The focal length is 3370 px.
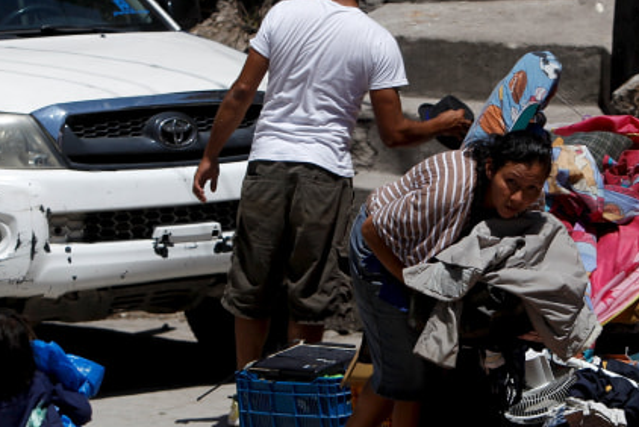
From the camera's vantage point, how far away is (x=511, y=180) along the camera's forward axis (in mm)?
10879

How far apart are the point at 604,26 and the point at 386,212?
33.9ft

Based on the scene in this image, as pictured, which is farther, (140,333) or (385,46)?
(140,333)

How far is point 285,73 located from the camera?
47.1 feet

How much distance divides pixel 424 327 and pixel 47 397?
203cm

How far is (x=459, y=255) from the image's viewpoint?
10819 millimetres

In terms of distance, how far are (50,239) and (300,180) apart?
5.09 feet

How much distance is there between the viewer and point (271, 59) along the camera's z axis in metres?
14.4

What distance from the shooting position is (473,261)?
10.8 m

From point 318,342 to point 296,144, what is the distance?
3.60ft

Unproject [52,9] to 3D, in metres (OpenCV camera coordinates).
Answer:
(-1.43, -1.09, 18.07)

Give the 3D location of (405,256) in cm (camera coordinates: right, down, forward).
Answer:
(28, 14, 1110)

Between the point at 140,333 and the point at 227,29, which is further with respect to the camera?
the point at 227,29

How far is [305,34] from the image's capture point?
46.7 feet

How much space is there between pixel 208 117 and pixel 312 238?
6.82 feet

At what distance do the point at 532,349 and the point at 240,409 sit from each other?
7.02 ft

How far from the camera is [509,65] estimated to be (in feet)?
68.2

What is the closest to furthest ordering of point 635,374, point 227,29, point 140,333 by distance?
point 635,374
point 140,333
point 227,29

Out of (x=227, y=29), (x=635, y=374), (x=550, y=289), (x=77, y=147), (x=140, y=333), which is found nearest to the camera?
(x=550, y=289)

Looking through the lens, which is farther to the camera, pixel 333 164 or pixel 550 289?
pixel 333 164

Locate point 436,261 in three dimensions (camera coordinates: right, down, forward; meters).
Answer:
(0.38, 0.15, 10.89)

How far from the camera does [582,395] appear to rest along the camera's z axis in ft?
40.0

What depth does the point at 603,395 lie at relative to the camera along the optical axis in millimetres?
12178
